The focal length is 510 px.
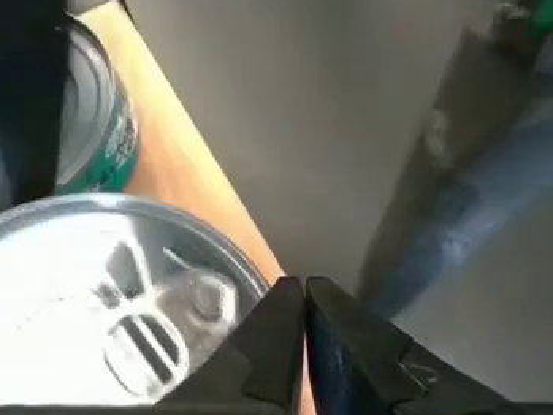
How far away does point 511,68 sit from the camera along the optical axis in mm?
87

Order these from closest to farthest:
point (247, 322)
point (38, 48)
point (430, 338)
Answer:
point (247, 322) → point (38, 48) → point (430, 338)

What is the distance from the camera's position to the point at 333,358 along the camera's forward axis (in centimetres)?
8.0

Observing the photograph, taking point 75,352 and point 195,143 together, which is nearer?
point 75,352

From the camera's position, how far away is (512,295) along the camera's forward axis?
0.593 feet

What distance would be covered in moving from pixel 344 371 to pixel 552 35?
0.058 m

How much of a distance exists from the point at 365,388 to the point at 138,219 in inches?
2.33

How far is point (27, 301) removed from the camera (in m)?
0.096

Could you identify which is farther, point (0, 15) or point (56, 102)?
point (56, 102)

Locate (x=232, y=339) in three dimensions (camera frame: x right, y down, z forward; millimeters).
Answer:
(-7, 19, 75)

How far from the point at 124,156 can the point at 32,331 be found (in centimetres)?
8.6

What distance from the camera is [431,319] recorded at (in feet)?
0.588

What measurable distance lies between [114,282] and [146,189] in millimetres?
91

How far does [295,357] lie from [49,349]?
0.051 m

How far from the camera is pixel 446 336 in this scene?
0.176m

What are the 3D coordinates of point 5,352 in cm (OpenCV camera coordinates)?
(-5.0, 2.7, 9.3)

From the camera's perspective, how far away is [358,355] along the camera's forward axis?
0.230 ft

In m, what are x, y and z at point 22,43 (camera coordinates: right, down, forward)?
(-0.051, -0.033, 0.100)

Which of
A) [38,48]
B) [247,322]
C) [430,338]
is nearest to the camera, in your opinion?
[247,322]

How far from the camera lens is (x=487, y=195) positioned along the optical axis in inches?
3.49

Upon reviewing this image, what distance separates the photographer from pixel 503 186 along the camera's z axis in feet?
0.283

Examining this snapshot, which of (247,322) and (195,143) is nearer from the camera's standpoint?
(247,322)
